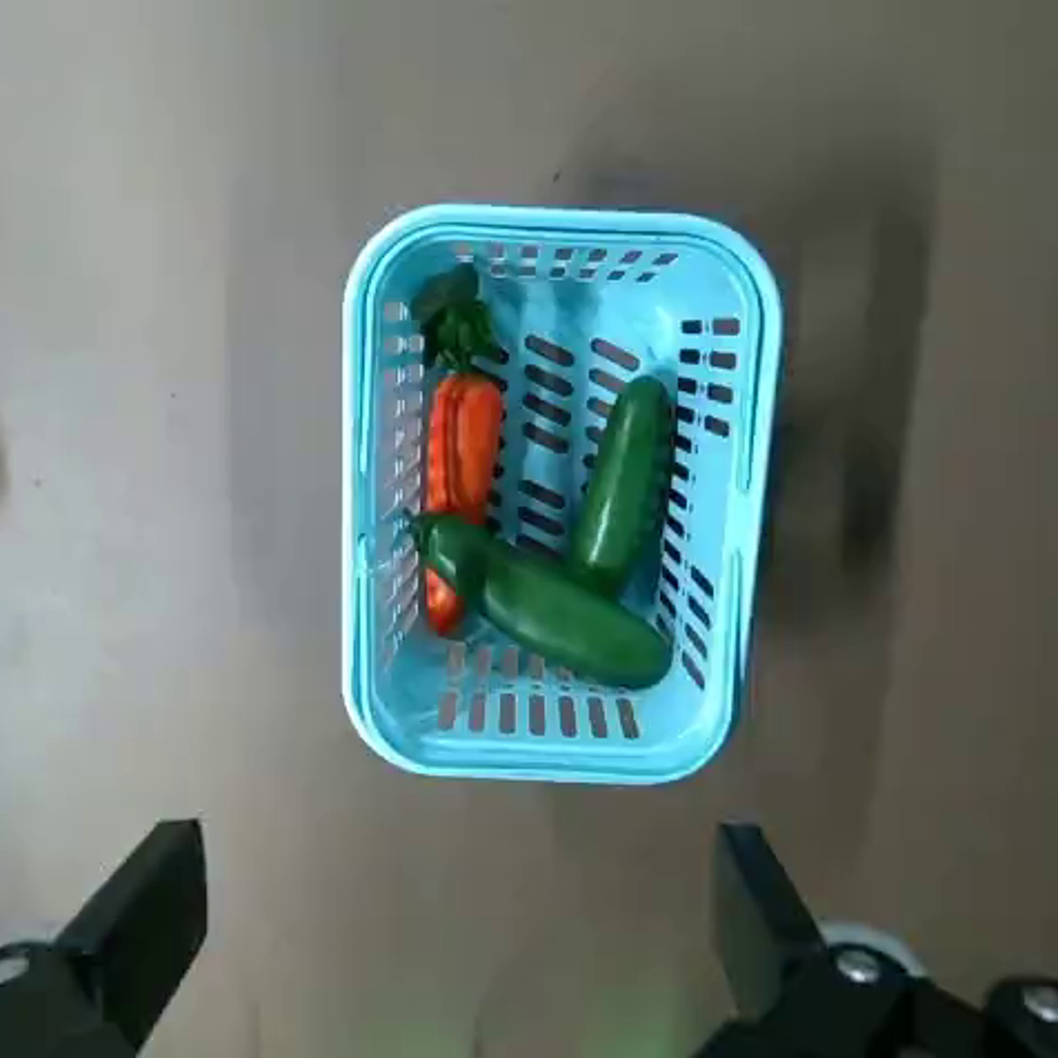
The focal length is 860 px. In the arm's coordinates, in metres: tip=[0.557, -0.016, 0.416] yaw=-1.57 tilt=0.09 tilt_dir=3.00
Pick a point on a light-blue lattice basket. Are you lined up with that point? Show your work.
Light-blue lattice basket: pixel (541, 736)
Going straight down, the gripper lands at: (508, 485)
Offset right in the picture ≈ 0.020 m
Offset up in the picture ≈ -0.114 m
Picture right, in the arm's axes = (cos(yaw), sin(yaw)) = (cos(-1.57), sin(-1.57)) = (0.001, -1.000)
Picture up, in the arm's axes = (-sin(yaw), cos(yaw)) = (1.000, 0.001)
Move = offset right × picture right + offset up × picture up = 0.020 × (0.001, -1.000) + (-0.114) × (1.000, 0.001) = (-0.114, -0.020) m
Target = tip + move = (0.557, -0.016) + (-0.114, -0.020) = (0.443, -0.036) m
Distance to move = √((-0.114)² + (-0.020)²) = 0.116 m
Lined up (within 0.02 m)? 0.116 ≥ 0.02, so no
